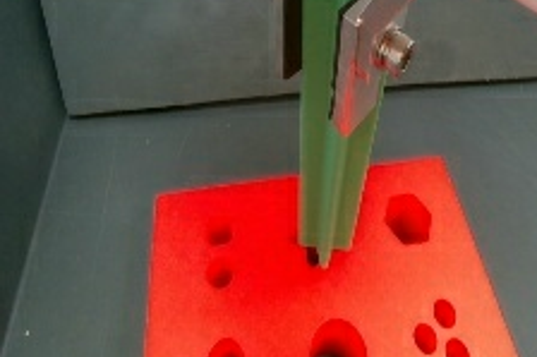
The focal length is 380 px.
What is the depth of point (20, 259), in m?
0.30
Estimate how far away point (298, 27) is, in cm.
13.6
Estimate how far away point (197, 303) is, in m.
0.24
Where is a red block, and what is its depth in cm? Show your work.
Pixel: (413, 312)
Endpoints: (149, 310), (499, 310)
Apparent size = 499 - 149 = 350 px
True size: about 23.1 cm
Distance from the camera = focal length * true size / apparent size = 380 * 23.1 / 350 = 25.1 cm
